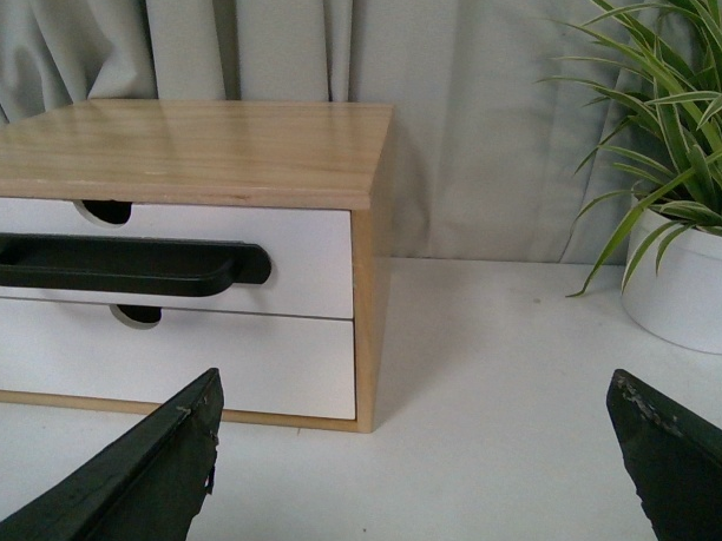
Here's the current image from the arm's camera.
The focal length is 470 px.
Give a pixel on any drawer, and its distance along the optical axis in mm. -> x=303, y=256, 295 mm
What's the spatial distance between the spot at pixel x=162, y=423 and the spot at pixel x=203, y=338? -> 276 mm.
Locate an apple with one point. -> I'd need a view that shows the apple, and this one doesn't.
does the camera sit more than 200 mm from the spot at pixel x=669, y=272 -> Yes.
